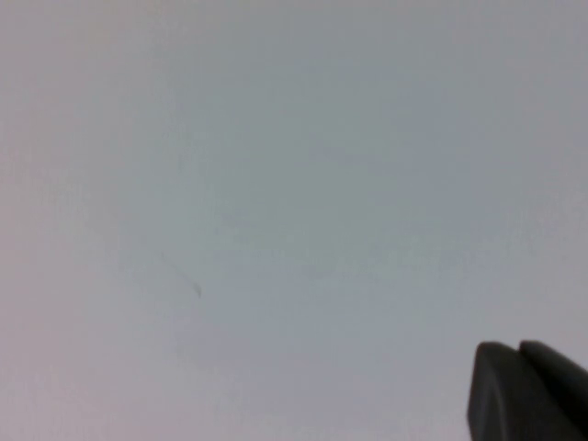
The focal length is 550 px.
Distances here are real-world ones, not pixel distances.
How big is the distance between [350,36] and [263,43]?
4.5 cm

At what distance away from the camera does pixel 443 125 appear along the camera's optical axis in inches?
11.38

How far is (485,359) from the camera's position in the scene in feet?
0.35

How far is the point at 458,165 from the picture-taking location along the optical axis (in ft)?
0.95

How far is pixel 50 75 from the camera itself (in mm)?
299

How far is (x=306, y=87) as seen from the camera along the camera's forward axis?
29.1 cm

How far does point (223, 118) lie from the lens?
0.29 metres

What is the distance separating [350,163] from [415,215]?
0.146 feet

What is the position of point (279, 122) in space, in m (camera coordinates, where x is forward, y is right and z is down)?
(0.294, -0.003, -0.055)

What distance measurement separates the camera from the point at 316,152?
294 mm

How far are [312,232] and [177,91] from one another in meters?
0.10

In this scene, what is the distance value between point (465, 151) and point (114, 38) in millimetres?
193

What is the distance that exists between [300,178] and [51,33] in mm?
153

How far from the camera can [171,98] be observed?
29.6 cm

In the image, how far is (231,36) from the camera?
291 millimetres

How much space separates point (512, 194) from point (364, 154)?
0.08 meters

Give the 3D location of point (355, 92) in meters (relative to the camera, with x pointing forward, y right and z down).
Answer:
(0.290, 0.036, -0.070)

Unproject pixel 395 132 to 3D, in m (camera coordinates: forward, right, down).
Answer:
(0.291, 0.057, -0.049)
